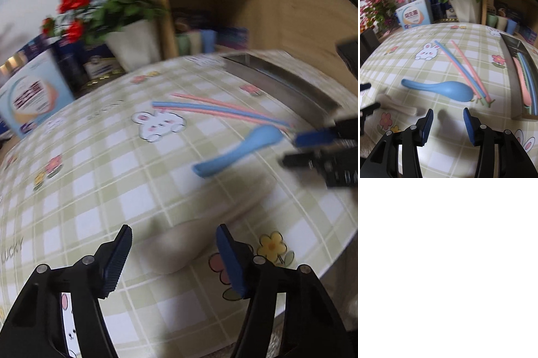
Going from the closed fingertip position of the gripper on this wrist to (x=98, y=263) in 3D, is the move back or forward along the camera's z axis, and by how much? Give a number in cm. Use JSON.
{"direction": "back", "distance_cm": 6.0}

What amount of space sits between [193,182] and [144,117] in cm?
15.6

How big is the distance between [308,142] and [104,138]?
0.978 ft

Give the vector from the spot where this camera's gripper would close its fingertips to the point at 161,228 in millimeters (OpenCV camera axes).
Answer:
(-12, 10, 30)

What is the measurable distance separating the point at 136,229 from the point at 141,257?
0.031m

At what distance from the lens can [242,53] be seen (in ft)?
1.530

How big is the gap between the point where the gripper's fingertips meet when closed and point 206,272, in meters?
0.052

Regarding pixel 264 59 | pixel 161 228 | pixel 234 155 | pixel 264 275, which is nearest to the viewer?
pixel 264 275

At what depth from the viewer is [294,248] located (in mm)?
126

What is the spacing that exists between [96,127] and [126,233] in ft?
0.836

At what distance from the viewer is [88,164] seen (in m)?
0.227

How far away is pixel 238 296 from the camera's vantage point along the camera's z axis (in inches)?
4.44

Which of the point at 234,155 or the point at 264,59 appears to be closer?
the point at 234,155

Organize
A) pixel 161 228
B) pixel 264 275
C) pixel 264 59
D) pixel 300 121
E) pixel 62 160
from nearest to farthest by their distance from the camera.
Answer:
1. pixel 264 275
2. pixel 161 228
3. pixel 300 121
4. pixel 62 160
5. pixel 264 59

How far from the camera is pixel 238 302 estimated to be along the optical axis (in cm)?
10.9

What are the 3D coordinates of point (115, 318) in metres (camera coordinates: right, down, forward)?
(-0.058, 0.131, 0.110)

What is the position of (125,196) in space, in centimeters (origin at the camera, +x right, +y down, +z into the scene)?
(-6.1, 2.0, 18.6)

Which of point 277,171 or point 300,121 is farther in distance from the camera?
point 300,121

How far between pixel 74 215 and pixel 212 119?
235 millimetres

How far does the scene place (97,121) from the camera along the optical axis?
0.969 ft

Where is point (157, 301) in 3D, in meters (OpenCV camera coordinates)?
(-0.018, 0.107, 0.119)

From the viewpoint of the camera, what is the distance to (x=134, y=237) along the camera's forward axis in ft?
0.516

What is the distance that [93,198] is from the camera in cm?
19.1

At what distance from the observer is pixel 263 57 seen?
1.435 feet

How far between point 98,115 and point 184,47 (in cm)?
37.9

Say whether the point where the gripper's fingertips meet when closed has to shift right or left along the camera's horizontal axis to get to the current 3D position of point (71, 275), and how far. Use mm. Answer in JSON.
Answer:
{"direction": "left", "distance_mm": 45}
